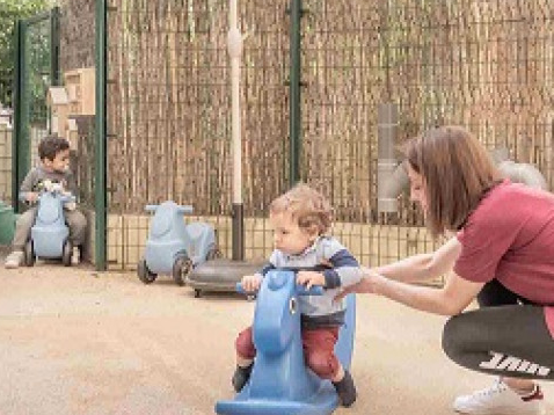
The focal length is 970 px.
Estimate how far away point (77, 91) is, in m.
7.191
